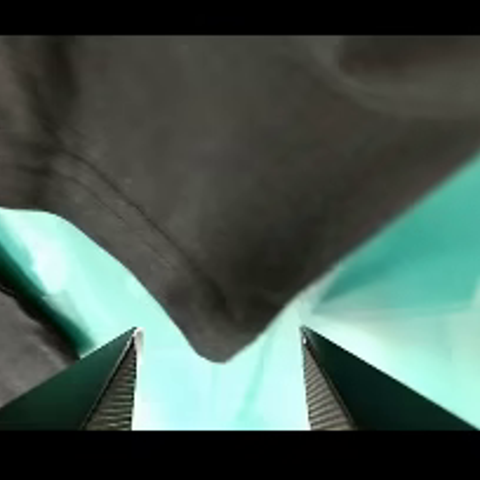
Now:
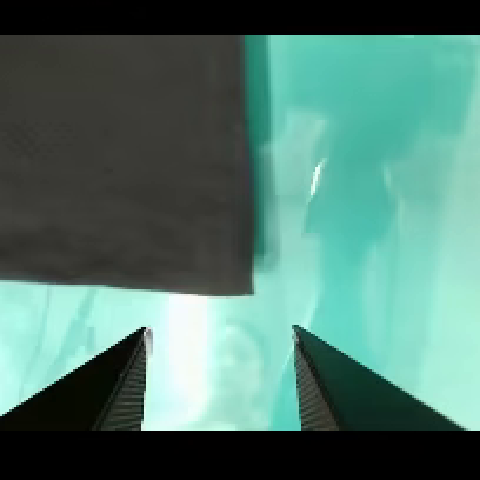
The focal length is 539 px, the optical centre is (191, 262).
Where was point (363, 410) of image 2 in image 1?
on the gripper
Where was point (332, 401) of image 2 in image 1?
on the gripper
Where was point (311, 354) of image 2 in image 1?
on the gripper
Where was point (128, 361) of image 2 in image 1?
on the gripper
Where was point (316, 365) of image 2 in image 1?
on the gripper
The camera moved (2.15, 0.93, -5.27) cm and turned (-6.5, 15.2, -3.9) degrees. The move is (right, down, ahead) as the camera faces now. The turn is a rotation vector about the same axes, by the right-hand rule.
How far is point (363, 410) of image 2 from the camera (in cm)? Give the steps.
Match in image 1: it moves with the camera, so can't triangulate
Estimated depth ≈ 11.0 cm
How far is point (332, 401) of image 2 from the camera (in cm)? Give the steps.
Match in image 1: it moves with the camera, so can't triangulate
Estimated depth ≈ 12.4 cm
